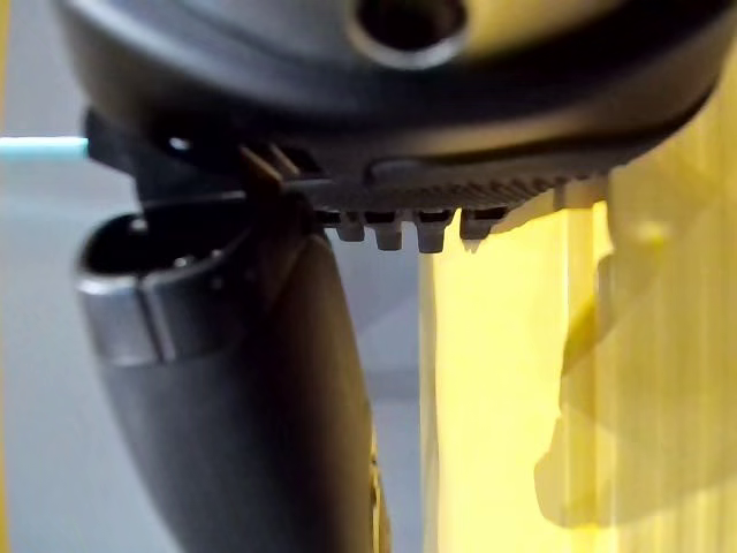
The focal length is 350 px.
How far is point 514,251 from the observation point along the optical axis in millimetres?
138

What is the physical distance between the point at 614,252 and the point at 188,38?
106mm

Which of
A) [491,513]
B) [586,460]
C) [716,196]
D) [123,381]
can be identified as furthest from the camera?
[491,513]

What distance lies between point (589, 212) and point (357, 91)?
0.09 m

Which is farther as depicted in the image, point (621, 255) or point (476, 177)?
point (621, 255)

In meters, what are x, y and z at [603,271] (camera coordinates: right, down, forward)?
(0.065, -0.004, 0.099)

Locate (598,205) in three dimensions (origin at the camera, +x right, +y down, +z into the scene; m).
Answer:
(0.063, -0.022, 0.099)

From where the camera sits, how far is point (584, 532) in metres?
0.11

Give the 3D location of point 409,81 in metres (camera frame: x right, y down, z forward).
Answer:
(0.004, -0.028, 0.047)

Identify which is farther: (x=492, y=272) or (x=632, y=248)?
(x=492, y=272)

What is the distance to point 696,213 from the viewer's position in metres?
0.08

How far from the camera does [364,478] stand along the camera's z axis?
0.07 metres

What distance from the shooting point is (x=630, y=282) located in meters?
0.10

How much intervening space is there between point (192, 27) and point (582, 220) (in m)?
0.11

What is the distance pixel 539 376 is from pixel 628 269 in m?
0.05

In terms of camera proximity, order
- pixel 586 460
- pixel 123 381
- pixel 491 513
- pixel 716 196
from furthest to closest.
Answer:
1. pixel 491 513
2. pixel 586 460
3. pixel 716 196
4. pixel 123 381

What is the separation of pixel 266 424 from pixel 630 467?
0.10 metres

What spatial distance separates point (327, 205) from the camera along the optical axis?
0.07 m

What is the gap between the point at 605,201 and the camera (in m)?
0.10

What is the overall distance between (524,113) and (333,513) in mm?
76

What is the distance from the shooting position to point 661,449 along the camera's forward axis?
0.09m

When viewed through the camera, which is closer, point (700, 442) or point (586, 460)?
point (700, 442)

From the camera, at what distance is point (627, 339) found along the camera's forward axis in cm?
9.8
